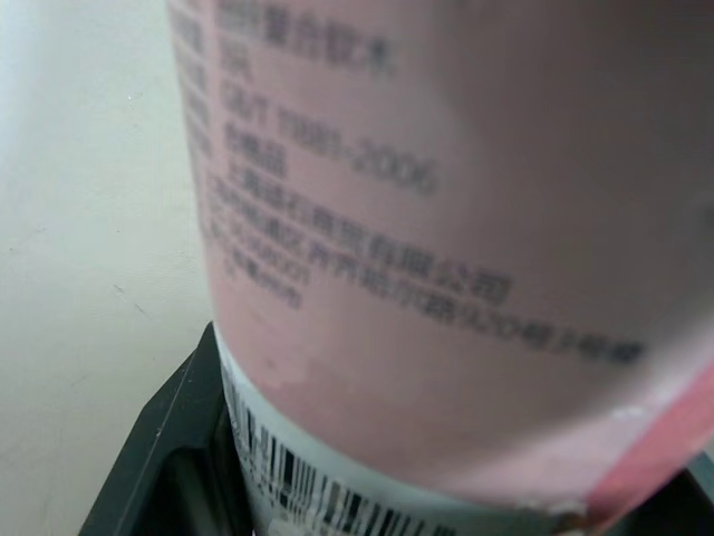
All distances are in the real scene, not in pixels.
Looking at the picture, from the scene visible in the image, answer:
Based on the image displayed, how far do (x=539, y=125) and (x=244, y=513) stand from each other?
0.220 feet

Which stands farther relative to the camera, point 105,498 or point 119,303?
point 119,303

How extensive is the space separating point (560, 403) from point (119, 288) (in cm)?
11.1

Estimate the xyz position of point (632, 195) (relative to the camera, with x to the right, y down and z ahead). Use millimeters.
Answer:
(29, -8, 46)

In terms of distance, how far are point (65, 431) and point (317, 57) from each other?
4.19 inches

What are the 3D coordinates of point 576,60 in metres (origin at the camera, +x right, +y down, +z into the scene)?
(0.021, -0.020, 0.043)

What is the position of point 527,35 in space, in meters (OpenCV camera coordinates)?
(0.017, -0.023, 0.043)

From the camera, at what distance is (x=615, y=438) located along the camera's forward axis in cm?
5.7

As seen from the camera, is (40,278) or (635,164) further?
(40,278)

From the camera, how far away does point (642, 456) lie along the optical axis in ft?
0.192

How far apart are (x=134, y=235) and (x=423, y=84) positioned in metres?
0.105

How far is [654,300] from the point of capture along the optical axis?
0.050 metres

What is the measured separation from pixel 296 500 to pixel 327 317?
27 millimetres

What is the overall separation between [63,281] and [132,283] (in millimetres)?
19

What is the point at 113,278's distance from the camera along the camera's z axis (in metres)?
0.119

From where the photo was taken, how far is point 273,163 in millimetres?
54

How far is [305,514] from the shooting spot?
6.0 centimetres

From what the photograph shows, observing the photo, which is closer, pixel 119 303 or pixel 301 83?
pixel 301 83

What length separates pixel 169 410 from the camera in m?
0.063

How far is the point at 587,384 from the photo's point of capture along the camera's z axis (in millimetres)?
53

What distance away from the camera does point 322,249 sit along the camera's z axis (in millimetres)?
53
